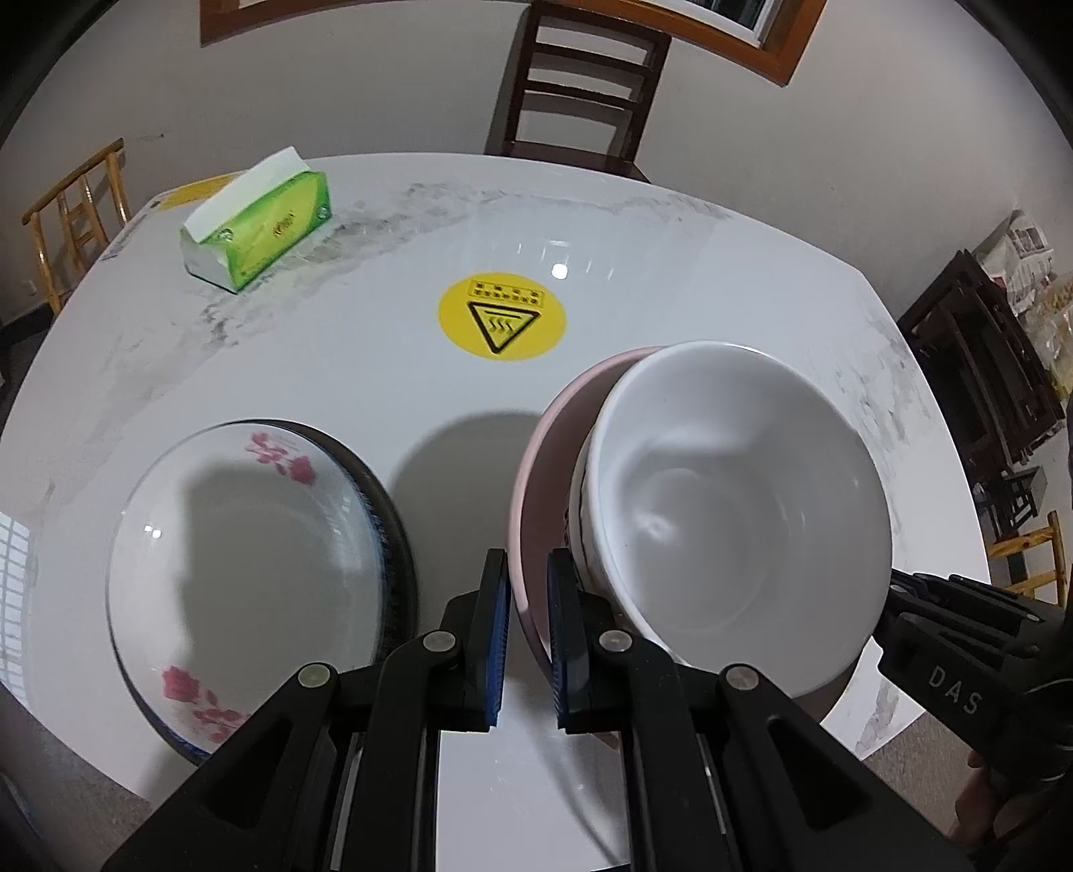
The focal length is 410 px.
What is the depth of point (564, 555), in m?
0.108
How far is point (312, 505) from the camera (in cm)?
19.5
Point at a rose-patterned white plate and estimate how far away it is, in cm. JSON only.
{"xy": [247, 564], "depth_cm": 18.0}
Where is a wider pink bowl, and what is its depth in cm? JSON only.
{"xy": [542, 485], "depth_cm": 12.7}
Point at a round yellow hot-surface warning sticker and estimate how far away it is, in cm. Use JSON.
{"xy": [501, 316], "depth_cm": 30.2}
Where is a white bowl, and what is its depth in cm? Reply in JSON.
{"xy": [736, 504], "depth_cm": 15.6}
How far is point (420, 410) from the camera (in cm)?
25.3
